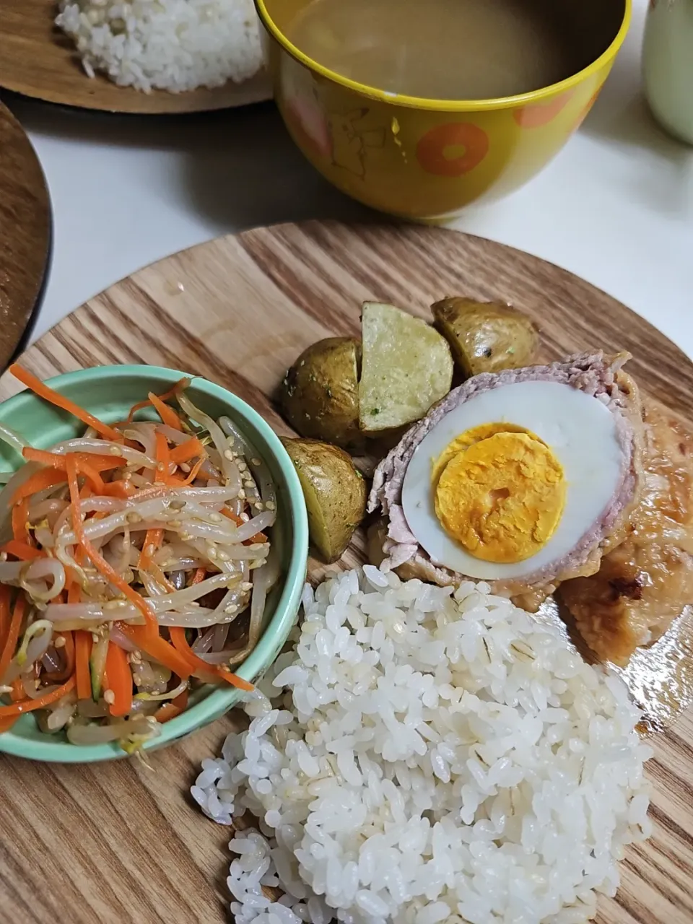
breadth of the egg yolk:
3.0 cm.
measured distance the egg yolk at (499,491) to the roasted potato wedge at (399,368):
3.9 cm.
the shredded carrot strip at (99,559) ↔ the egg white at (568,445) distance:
10.8 cm.
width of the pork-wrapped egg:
5.0 cm.
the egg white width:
4.1 cm.
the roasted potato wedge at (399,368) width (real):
2.7 cm.
